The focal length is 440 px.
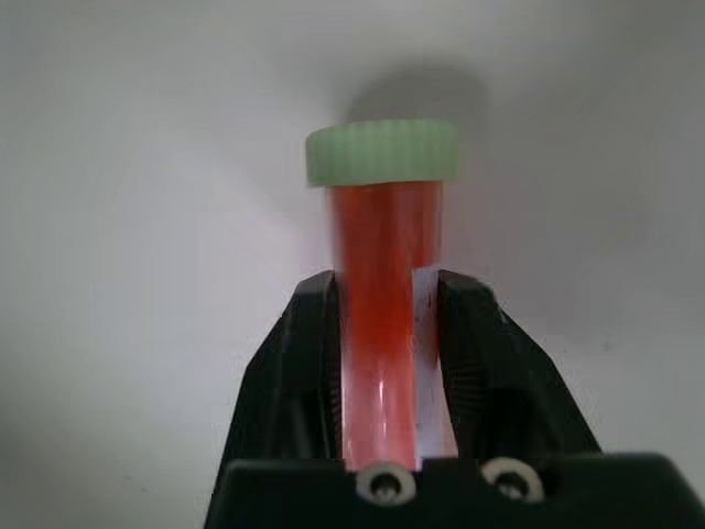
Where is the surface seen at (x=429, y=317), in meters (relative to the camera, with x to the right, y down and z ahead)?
(0.017, 0.011, 0.092)

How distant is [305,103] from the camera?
0.112 m

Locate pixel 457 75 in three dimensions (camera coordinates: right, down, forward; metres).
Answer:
(0.027, -0.046, 0.105)

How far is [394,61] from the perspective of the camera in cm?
10.7

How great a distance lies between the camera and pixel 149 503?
15.0 centimetres

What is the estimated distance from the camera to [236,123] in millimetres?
117

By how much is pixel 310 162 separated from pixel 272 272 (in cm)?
4.6

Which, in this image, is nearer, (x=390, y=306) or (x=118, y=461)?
(x=390, y=306)

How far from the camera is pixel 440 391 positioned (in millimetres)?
97

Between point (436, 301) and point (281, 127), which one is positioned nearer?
point (436, 301)

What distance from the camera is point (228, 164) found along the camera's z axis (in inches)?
4.71

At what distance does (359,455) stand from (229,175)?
0.080m

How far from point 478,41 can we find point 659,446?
0.115 meters

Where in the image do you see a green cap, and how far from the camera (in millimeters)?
(381, 152), 79 millimeters

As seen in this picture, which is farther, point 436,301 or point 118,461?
point 118,461

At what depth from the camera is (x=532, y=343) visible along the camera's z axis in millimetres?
72

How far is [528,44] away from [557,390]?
81 millimetres

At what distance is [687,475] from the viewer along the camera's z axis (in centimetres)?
11.6
